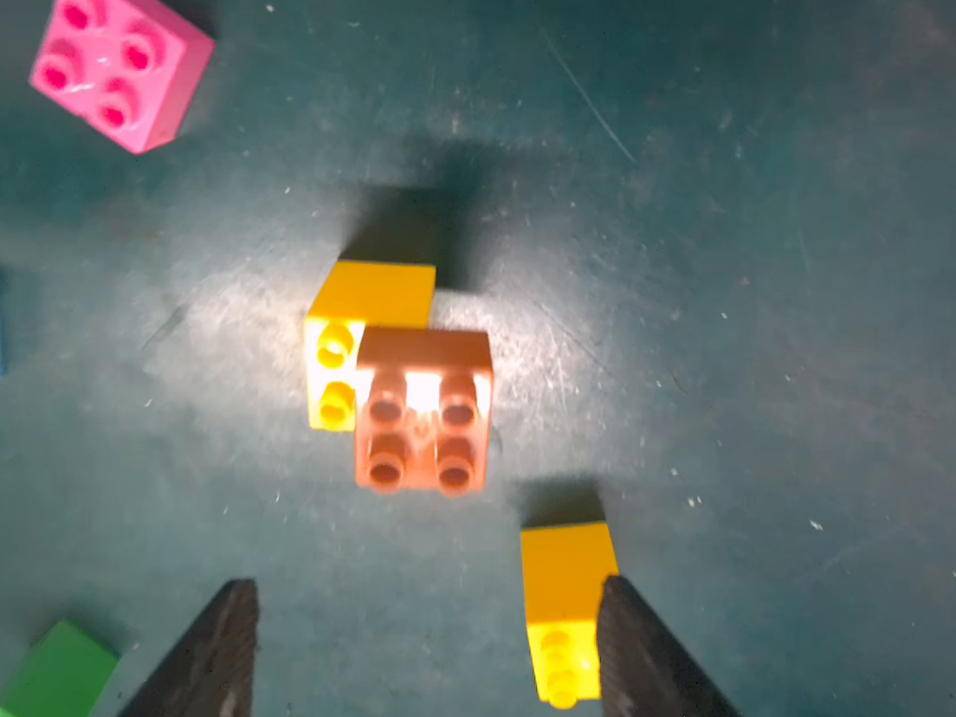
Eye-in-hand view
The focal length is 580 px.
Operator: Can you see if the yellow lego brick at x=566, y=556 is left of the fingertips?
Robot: No.
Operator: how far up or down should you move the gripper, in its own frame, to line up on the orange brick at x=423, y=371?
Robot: Around 1.3 centimetres up, I think.
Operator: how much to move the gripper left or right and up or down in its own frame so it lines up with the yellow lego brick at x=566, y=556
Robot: Move the gripper 5.4 centimetres to the right and 8.3 centimetres down.
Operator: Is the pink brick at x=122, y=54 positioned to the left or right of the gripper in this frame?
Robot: Left for the pink brick at x=122, y=54.
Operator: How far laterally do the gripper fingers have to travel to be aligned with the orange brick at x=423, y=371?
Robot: About 0.2 centimetres to the right, I think.
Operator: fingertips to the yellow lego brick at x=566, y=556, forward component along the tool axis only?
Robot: Around 8.2 centimetres forward.
